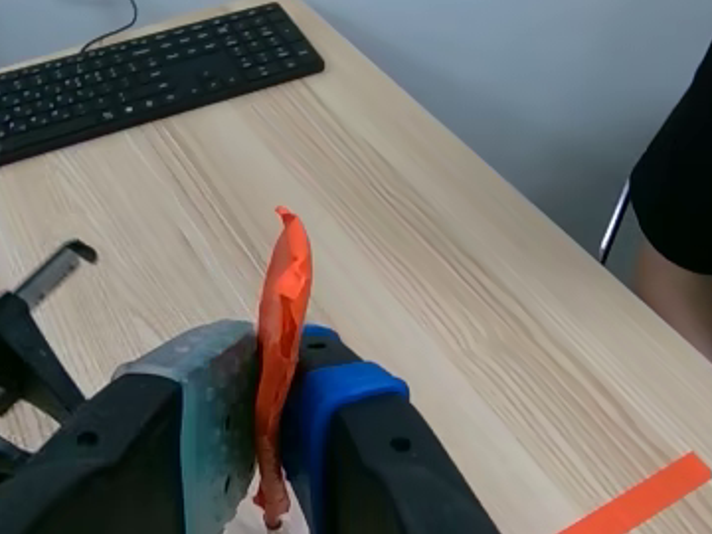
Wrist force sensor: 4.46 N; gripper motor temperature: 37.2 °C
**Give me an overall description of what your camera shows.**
Your gripper is holding a thin, wrinkled orange object over a light wooden table. A black keyboard lies at the upper left, and a strip of orange tape is stuck near the lower right edge. Part of a person is visible beyond the table on the right.

**Depth to point [335, 111], please. [inches] Number only.**
28.7

**Tell me the distance from the viewpoint to the orange tag at [283, 331]. [inches] Number only.**
4.4

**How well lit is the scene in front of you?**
The scene is evenly and fairly brightly lit, so the main objects are easy to make out.

**How far is point [351, 95] located from the orange tag at [283, 331]? [inches] Number only.**
25.9

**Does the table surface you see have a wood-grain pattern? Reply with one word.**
Yes

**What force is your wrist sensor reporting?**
My wrist sensor is reporting a force of 4.46 N.

